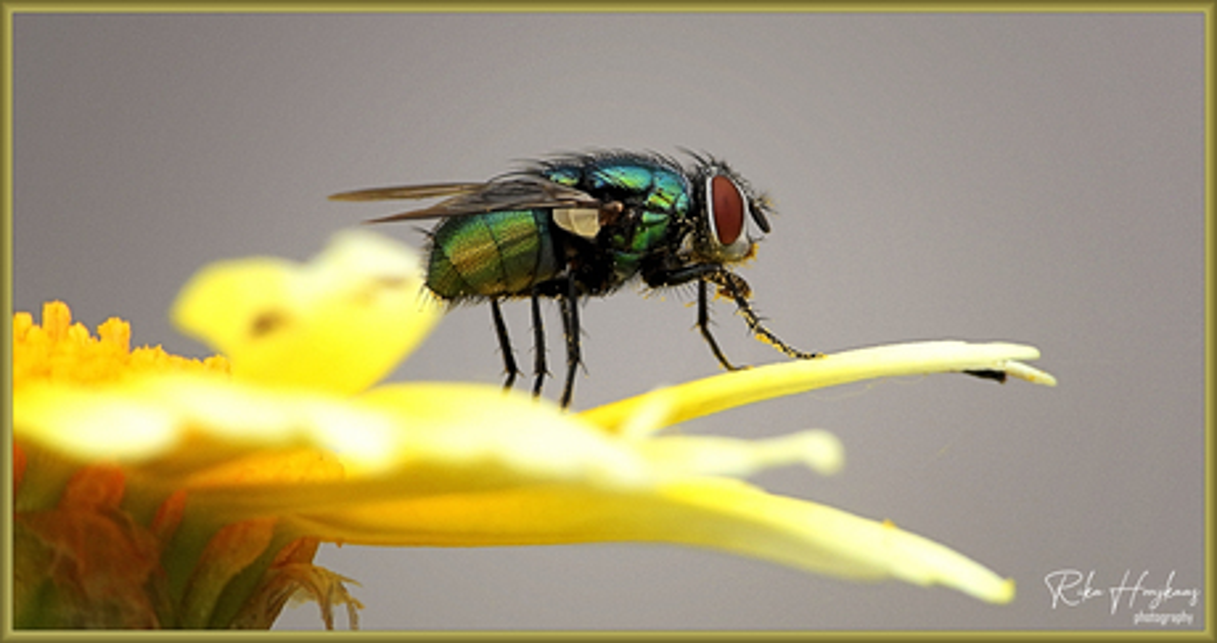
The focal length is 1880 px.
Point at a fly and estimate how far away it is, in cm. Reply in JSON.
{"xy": [591, 242], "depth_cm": 4.8}
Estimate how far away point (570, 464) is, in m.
0.027
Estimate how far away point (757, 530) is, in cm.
3.0
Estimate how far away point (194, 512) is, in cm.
3.3
